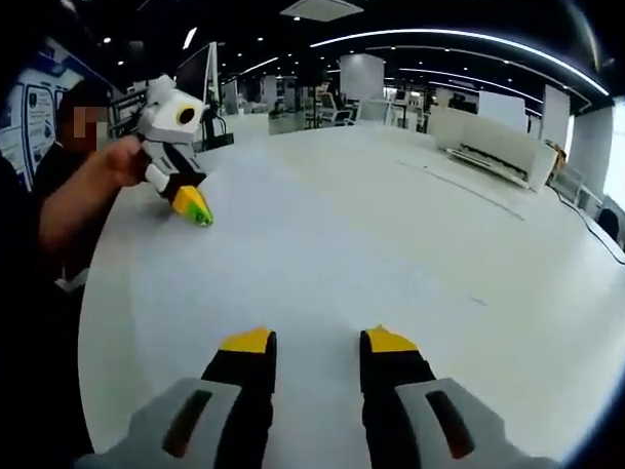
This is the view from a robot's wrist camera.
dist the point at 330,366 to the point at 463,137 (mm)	708
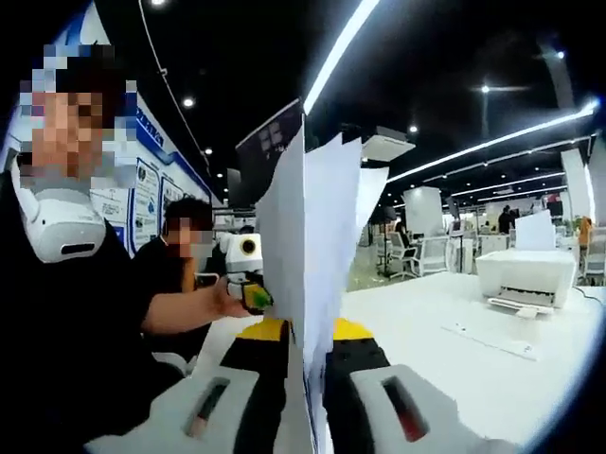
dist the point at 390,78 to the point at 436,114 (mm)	1159
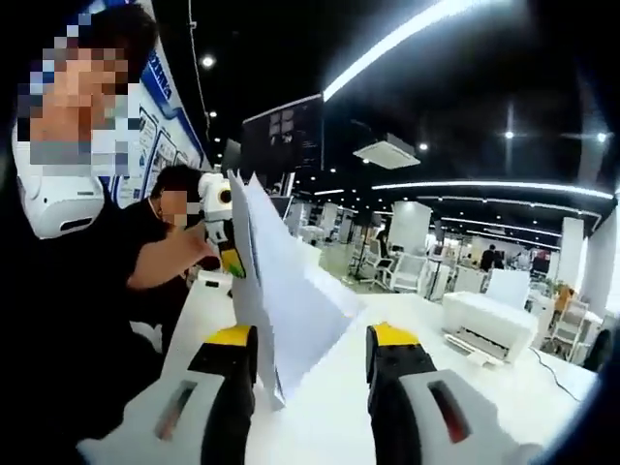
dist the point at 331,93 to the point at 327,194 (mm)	3741
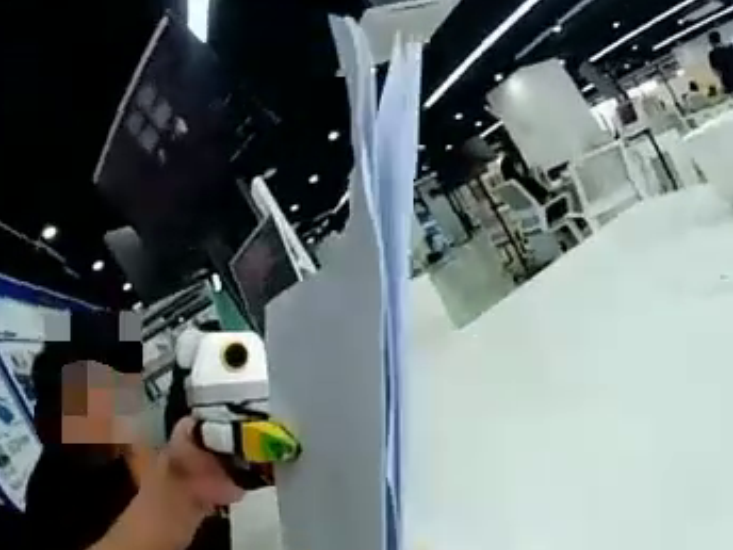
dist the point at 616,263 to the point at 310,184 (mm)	5192
